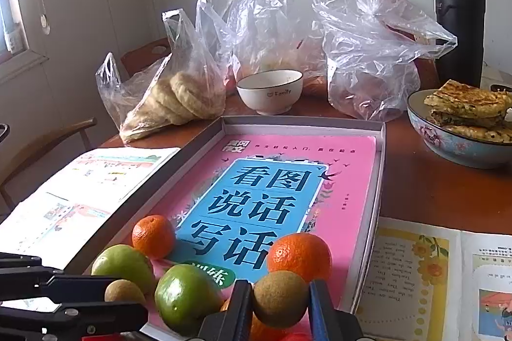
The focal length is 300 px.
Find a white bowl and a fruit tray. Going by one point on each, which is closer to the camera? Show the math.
White bowl: pixel (270, 93), depth ~ 44.1 cm
Fruit tray: pixel (254, 181), depth ~ 32.1 cm
Depths: 32.1 < 44.1
Answer: fruit tray
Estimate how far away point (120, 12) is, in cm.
99.6
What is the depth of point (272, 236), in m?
0.250
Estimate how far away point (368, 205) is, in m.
0.263
